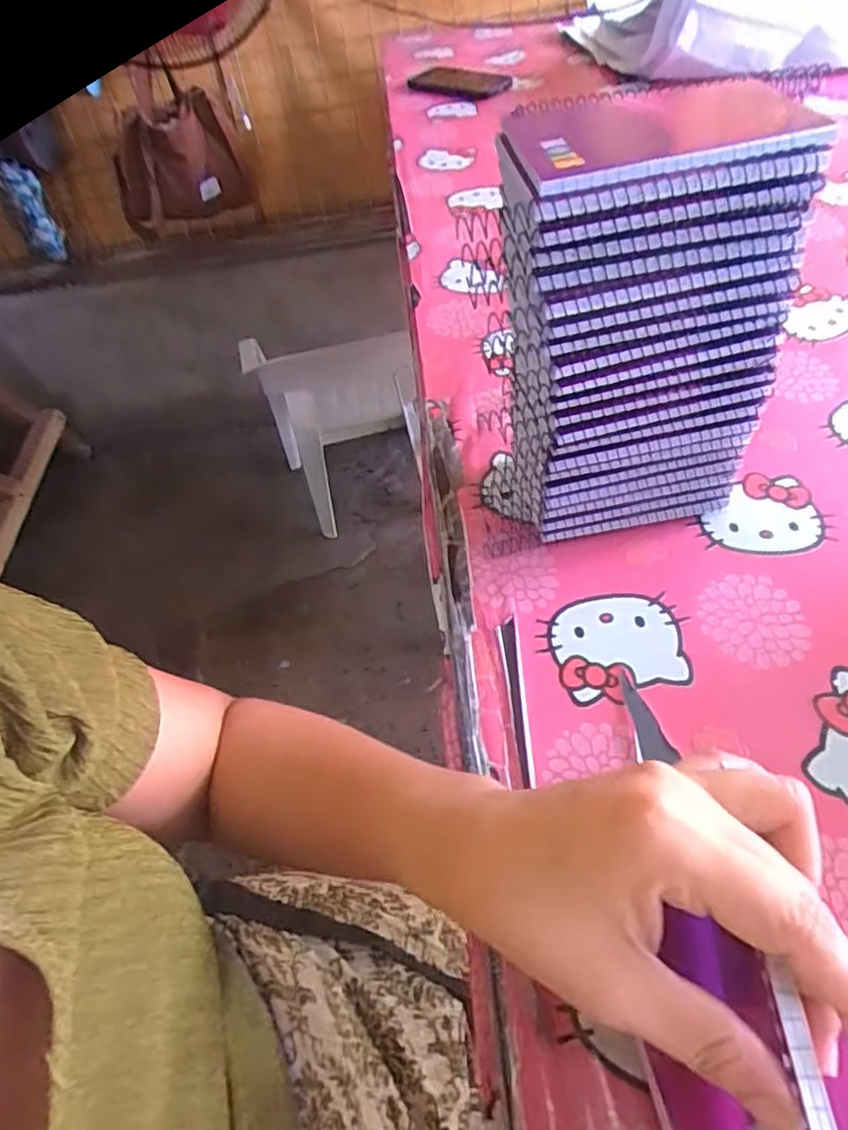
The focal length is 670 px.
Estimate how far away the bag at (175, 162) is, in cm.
139.8
